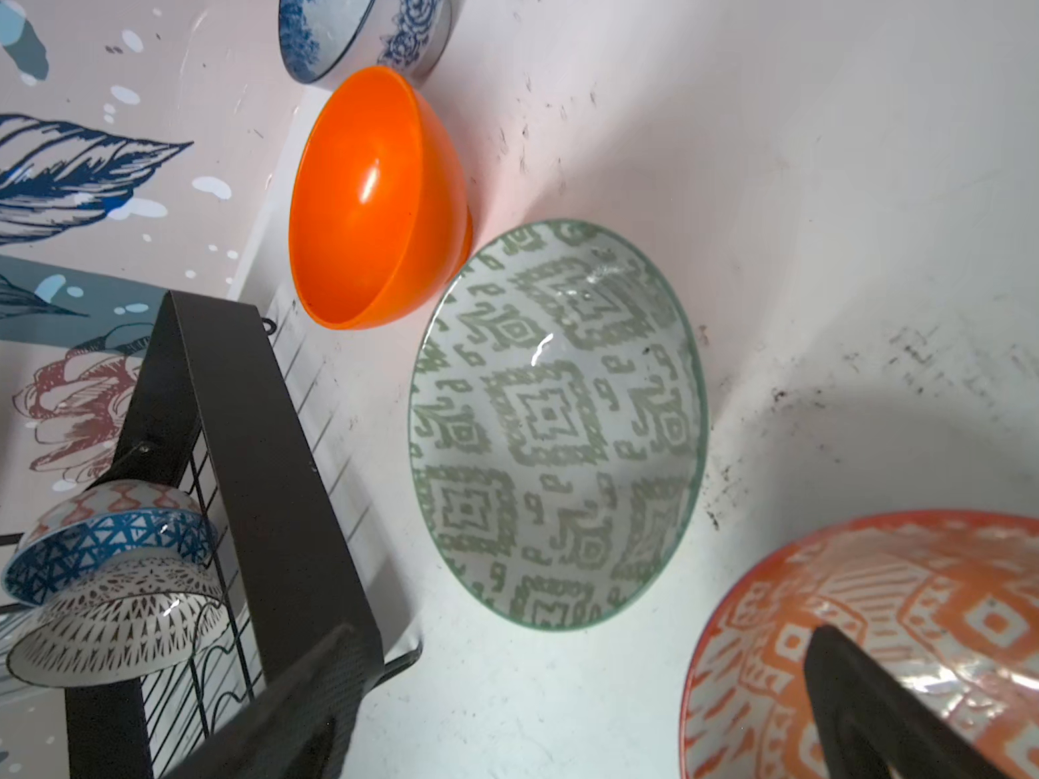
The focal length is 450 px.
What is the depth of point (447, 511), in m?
0.17
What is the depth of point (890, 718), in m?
0.07
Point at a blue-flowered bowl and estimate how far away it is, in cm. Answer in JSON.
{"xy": [390, 33], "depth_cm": 21.8}
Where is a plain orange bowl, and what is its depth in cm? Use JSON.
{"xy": [381, 222], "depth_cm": 24.5}
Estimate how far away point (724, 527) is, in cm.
16.1
